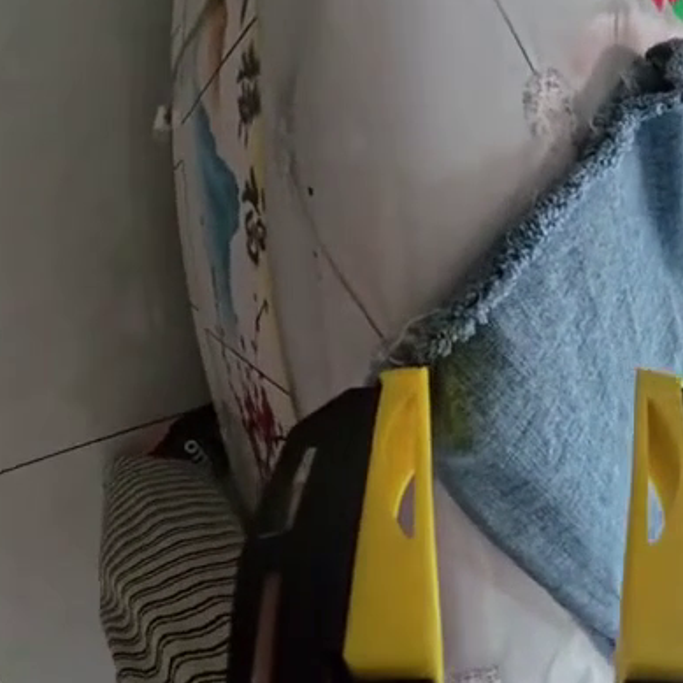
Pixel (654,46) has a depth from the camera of 21.5 centimeters.
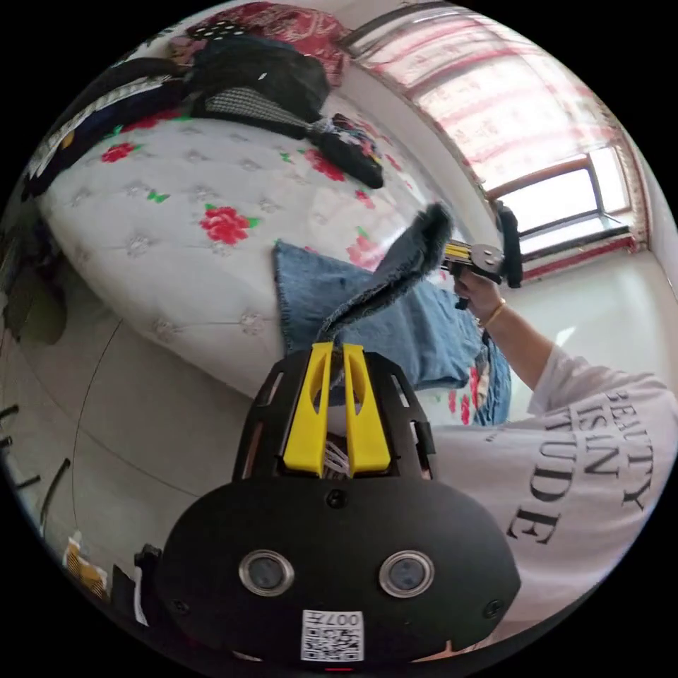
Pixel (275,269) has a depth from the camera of 30.7 centimeters.
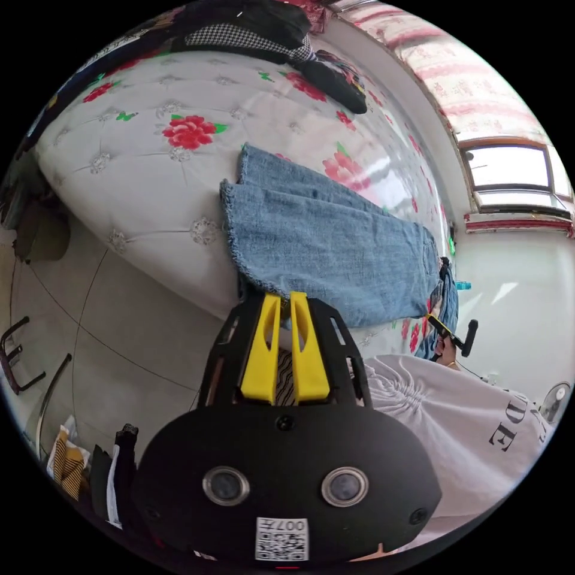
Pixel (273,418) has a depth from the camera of 4.7 centimeters.
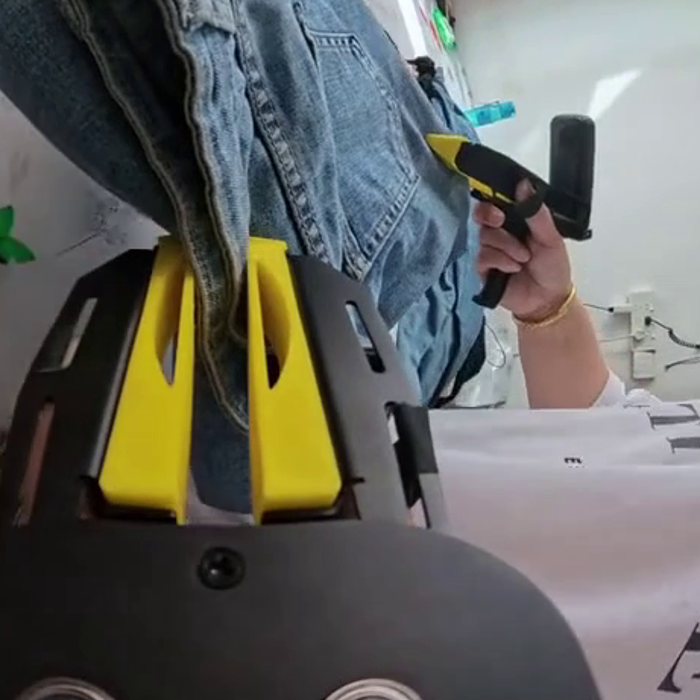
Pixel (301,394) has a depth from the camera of 8.3 centimeters.
